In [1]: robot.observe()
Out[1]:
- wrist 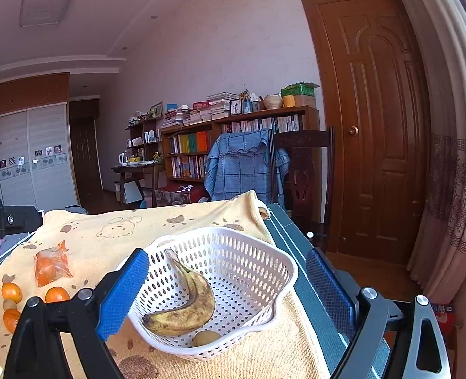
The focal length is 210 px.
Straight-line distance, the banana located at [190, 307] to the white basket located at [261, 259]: 0.10 m.
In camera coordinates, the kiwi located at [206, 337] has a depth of 0.16 m.
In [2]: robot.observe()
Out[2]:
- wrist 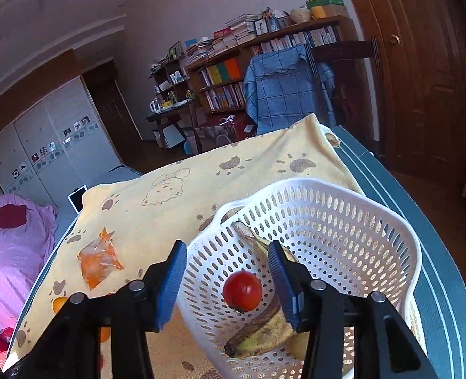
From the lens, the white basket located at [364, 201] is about 0.15 m away.
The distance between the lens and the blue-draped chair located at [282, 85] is 1.15 m.
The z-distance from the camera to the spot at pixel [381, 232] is 0.14 m.
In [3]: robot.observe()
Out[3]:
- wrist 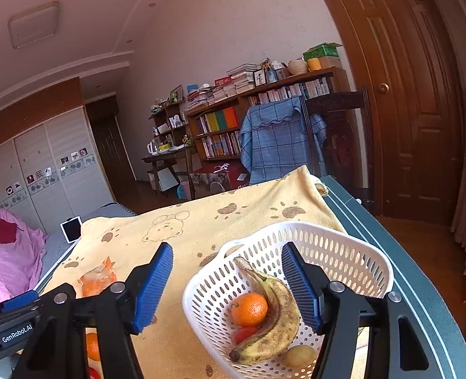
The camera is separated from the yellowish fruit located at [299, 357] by 0.13 m.
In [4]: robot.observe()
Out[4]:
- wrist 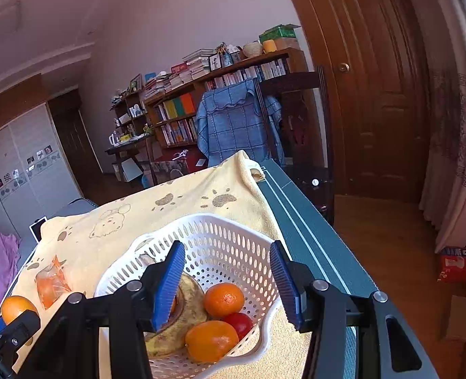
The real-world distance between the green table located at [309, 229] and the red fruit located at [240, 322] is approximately 0.18 m.
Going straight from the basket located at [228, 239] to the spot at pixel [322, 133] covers 1.36 m.
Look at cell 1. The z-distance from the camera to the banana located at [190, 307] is 0.19 m.
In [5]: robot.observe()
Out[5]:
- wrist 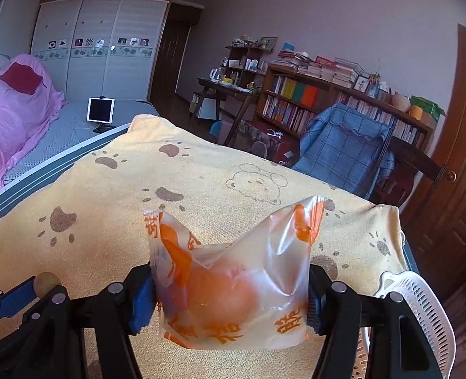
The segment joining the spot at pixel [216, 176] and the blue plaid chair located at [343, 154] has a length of 1.10 m.
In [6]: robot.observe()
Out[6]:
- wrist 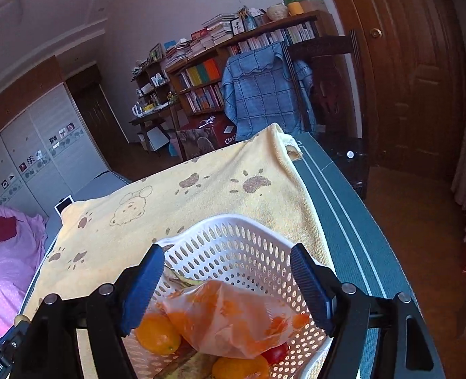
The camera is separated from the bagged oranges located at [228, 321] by 0.11 m.
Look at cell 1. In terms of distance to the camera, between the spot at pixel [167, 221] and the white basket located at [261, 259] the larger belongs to the spot at pixel [167, 221].
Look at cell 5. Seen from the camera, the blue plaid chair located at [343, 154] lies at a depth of 1.17 m.
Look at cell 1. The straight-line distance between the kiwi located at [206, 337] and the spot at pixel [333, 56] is 1.67 m.
